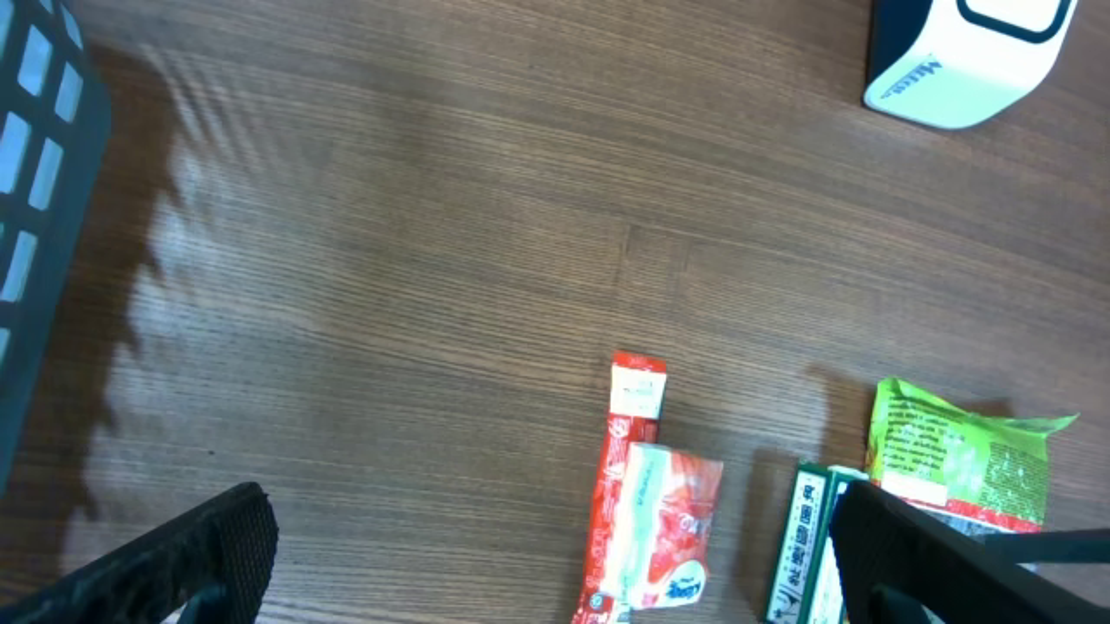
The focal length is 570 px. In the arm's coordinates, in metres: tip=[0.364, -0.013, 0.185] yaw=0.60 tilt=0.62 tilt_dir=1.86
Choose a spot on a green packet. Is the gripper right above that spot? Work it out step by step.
Green packet: pixel (954, 458)
Spot straight below the gripper: (471, 427)
Error right in the image ~ 0.271 m
Error up in the image ~ -0.017 m
Image right, in the arm's axes = (cos(yaw), sin(yaw)) = (cos(0.60), sin(0.60)) = (0.825, 0.565)
Image up, in the arm's axes = (-sin(yaw), cos(yaw)) = (-0.565, 0.825)
Move = error right * image right + error up * image up = 0.271 * (0.825, 0.565) + (-0.017) * (-0.565, 0.825) = (0.233, 0.139) m
New position = tip + move = (0.364, -0.013) + (0.233, 0.139) = (0.597, 0.126) m
Distance to move = sqrt(0.233**2 + 0.139**2) = 0.271 m
Lined up (within 0.02 m)? 0.271 >= 0.02, so no
